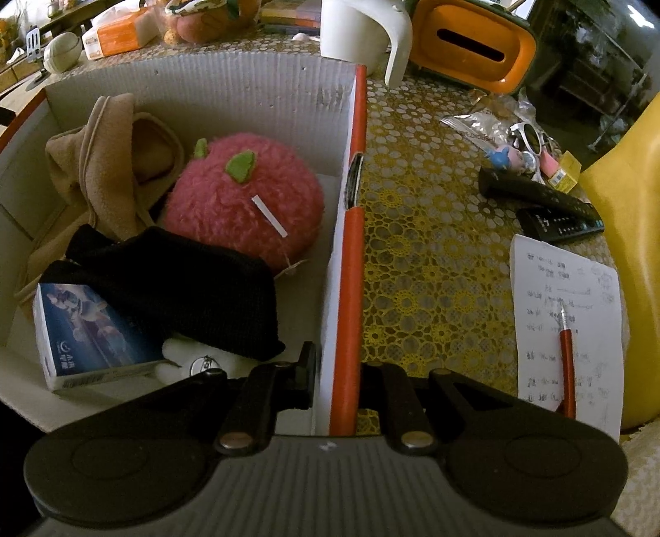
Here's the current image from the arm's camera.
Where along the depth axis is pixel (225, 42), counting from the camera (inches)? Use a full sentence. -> The distance between the lens and pixel (225, 42) is 14 in.
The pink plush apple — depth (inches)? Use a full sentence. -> The estimated depth of the pink plush apple from the camera is 6 in.
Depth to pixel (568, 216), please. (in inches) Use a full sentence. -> Relative to the camera, pixel (568, 216) sits at a depth of 10 in.
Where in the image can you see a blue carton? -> (91, 331)
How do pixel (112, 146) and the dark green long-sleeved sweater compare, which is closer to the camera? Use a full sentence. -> I can't answer that: there isn't a dark green long-sleeved sweater in the photo.
